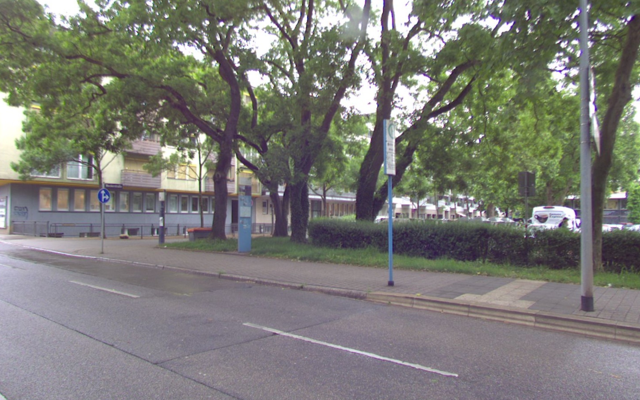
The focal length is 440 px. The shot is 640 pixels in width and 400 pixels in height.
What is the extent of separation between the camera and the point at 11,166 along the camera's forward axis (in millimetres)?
26533

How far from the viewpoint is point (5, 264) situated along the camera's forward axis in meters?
13.5

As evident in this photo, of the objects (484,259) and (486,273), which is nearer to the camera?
(486,273)

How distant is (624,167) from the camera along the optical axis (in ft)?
168

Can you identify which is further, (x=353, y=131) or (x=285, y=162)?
(x=353, y=131)

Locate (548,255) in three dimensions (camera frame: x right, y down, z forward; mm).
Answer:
(6202, 1475, 12520)

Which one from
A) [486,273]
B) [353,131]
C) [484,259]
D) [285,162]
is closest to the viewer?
[486,273]

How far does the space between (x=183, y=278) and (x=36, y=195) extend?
2720 cm

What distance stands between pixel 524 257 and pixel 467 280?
14.7ft

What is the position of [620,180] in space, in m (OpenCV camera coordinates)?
(33.45, -2.19, 51.96)

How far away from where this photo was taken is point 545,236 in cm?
1285

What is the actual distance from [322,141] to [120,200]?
87.8 feet

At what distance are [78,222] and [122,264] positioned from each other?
23.7 m

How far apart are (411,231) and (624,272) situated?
18.7 feet

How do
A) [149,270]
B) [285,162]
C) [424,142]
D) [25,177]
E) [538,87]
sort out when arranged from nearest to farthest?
[538,87]
[149,270]
[285,162]
[424,142]
[25,177]

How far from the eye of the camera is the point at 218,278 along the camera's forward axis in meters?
11.5

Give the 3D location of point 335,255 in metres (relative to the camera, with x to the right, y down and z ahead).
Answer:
(0.47, 1.72, 14.36)

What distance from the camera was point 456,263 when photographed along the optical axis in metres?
11.8

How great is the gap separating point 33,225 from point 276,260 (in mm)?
26323

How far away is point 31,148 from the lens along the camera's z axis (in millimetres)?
25344

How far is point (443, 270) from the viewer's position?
11.4 meters

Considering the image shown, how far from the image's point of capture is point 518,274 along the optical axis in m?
10.9
